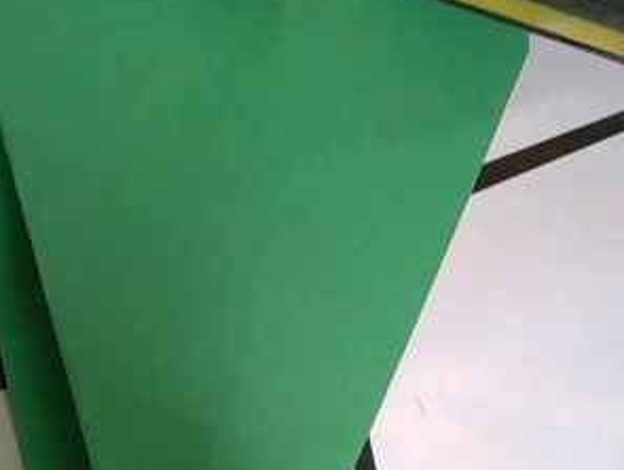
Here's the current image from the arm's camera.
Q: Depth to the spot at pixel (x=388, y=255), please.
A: Close to 12.0cm.
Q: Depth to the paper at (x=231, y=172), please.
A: Close to 10.3cm.
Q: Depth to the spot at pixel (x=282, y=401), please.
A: Close to 10.8cm.
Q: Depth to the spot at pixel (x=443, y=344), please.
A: Close to 13.0cm.
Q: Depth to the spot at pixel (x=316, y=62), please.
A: Close to 11.1cm.
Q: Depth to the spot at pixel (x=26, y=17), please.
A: Close to 8.6cm.
